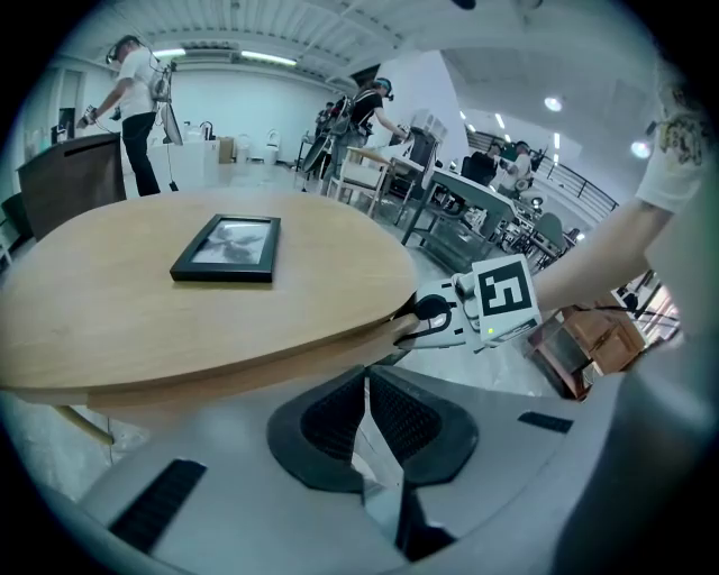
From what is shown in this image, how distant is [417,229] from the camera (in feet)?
5.32

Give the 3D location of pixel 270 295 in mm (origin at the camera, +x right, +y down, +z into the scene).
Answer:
(-93, 12, 157)

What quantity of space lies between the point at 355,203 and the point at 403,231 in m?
0.80

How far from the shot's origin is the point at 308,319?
153 mm

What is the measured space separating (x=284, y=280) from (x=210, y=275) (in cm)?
8.0

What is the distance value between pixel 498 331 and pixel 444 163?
212.07 inches

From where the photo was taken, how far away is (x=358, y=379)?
94mm

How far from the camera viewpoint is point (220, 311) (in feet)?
0.41

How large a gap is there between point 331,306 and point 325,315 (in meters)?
0.01

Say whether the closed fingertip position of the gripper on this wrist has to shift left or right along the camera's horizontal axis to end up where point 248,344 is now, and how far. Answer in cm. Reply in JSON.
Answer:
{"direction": "left", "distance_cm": 9.8}

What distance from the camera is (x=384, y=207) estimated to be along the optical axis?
7.415ft

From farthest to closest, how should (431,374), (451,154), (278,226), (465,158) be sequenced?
(451,154) > (465,158) > (431,374) > (278,226)

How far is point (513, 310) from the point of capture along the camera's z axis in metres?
0.12

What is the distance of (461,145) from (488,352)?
557.2 centimetres

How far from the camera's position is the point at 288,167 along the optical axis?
362.5cm

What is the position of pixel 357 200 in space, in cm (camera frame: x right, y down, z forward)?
(-7.4, -123.9, 233.3)

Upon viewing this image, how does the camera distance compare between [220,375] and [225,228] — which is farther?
[225,228]

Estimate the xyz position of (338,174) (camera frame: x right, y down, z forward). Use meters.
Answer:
(-0.225, -1.028, 1.407)

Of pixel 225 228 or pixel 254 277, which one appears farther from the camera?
pixel 225 228

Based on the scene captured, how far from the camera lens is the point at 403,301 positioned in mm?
219

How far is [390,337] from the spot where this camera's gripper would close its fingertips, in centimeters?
10.8

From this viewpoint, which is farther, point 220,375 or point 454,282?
point 454,282

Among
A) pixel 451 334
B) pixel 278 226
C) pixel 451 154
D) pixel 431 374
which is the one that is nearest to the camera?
pixel 451 334

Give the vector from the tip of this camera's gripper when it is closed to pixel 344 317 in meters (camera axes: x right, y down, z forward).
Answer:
(-0.027, -0.020, 0.059)

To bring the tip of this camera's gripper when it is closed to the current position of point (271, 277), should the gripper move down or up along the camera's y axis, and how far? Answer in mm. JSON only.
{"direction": "up", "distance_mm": 60}

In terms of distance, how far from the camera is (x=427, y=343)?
0.692ft

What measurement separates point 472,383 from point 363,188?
153.6 cm
